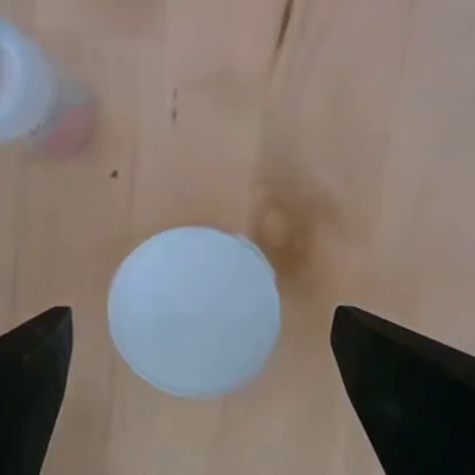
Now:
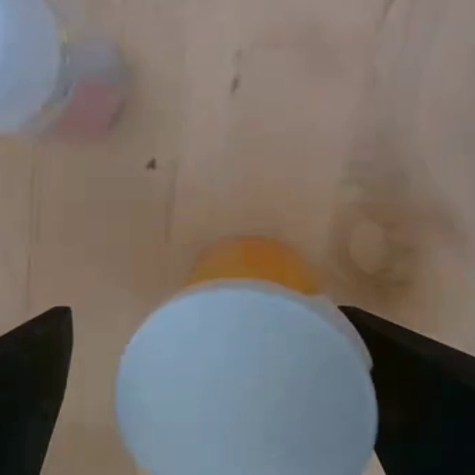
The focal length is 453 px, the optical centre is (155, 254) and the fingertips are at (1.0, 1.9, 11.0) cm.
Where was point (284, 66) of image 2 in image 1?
[208, 101]
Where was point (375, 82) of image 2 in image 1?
[271, 113]
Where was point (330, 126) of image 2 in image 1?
[243, 143]
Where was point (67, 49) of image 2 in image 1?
[57, 86]
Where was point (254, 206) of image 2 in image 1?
[192, 204]
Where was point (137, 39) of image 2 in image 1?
[101, 82]
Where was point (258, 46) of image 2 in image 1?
[186, 86]
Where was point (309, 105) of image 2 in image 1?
[227, 128]
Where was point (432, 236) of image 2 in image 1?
[320, 220]
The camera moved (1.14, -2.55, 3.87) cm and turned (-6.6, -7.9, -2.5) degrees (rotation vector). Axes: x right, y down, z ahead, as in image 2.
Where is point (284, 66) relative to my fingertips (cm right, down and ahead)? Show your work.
In image 1: (208, 101)
Lens distortion: small
With the camera's turn undone = (208, 101) rotated by (6.6, 7.9, 2.5) degrees = (285, 39)
Disparity in y = 39 − 66 = -27 px
Pixels from centre = 39 − 254 = -215 px
Depth = (focal length × move down − pixels from centre × move ahead) / disparity = (453 × (-2.55) − (-215) × 3.87) / (-27) = (-1155.15 − (-832.05)) / (-27) = -323.1 / (-27) = 12.0 cm
Right of the camera = (x − centre x) × depth / focal length = (284 − 155) × 12.0 / 453 = 3.4 cm
Down from the camera = (y − centre y) × depth / focal length = (66 − 254) × 12.0 / 453 = -5.0 cm
Offset = (right, down, depth) − fingertips = (3.4, -5.0, 12.0) − (1.0, 1.9, 11.0) = (2.4, -6.9, 1.0) cm
Would closing now pinch that exact spot? no
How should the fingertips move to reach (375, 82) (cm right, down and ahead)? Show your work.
In image 1: (271, 113)
Lens distortion: small
With the camera's turn undone = (271, 113) rotated by (6.6, 7.9, 2.5) degrees = (356, 52)
Disparity in y = 52 − 82 = -30 px
Pixels from centre = 52 − 254 = -202 px
Depth = (focal length × move down − pixels from centre × move ahead) / disparity = (453 × (-2.55) − (-202) × 3.87) / (-30) = (-1155.15 − (-781.74)) / (-30) = -373.41 / (-30) = 12.4 cm
Right of the camera = (x − centre x) × depth / focal length = (375 − 155) × 12.4 / 453 = 6.0 cm
Down from the camera = (y − centre y) × depth / focal length = (82 − 254) × 12.4 / 453 = -4.7 cm
Offset = (right, down, depth) − fingertips = (6.0, -4.7, 12.4) − (1.0, 1.9, 11.0) = (5.0, -6.6, 1.4) cm
Would closing now pinch that exact spot? no
